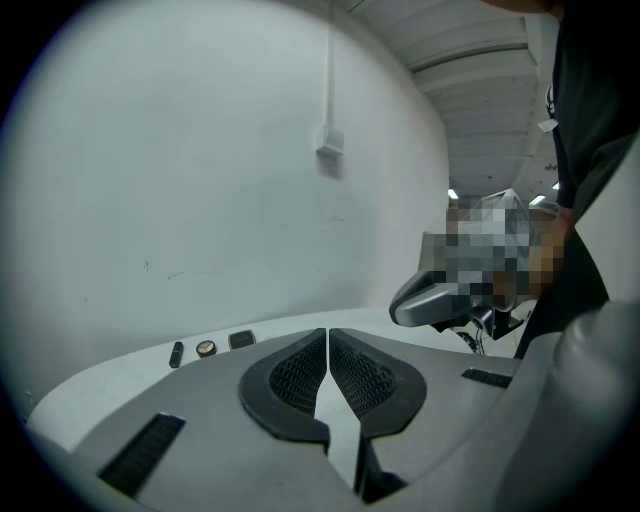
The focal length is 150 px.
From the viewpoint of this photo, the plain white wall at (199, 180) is 0.28 meters away.
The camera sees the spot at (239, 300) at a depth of 0.40 meters.
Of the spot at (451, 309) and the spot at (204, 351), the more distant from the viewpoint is the spot at (204, 351).
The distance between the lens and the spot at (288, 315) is 0.50 meters.
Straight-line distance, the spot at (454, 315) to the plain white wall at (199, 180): 0.51 meters.
